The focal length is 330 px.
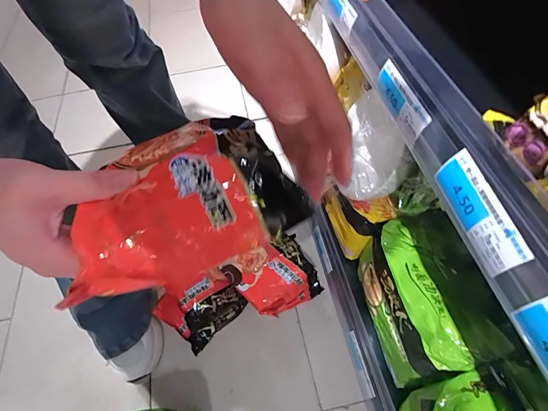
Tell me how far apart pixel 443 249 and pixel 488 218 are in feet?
0.670

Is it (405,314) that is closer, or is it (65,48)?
(405,314)

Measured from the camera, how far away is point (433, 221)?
1.483ft

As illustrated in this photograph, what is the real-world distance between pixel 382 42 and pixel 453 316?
1.062 ft

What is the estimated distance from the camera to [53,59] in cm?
110.5

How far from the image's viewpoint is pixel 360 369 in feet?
1.708

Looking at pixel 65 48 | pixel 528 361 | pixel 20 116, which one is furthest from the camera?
pixel 65 48

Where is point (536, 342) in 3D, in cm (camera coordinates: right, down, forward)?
(17.1, 8.9, 22.2)

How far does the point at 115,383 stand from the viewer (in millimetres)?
638

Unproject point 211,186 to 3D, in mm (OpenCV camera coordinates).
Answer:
(-34, -10, 179)

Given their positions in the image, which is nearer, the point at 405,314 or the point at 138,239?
the point at 138,239

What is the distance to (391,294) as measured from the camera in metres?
0.437

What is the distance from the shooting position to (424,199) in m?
0.414

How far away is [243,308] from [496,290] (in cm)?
50.4

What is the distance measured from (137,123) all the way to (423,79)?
0.500m

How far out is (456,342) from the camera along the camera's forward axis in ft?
1.237

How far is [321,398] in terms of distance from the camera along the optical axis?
59.3 centimetres

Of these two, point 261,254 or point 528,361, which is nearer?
point 528,361

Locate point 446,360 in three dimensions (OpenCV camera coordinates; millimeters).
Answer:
(188, 170, 370)

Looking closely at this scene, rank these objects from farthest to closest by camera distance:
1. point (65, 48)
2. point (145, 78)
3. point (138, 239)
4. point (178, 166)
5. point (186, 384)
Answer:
point (186, 384) > point (145, 78) > point (65, 48) > point (178, 166) > point (138, 239)

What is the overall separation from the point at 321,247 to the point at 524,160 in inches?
17.05

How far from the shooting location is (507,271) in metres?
0.243

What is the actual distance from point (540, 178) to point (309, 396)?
0.536m
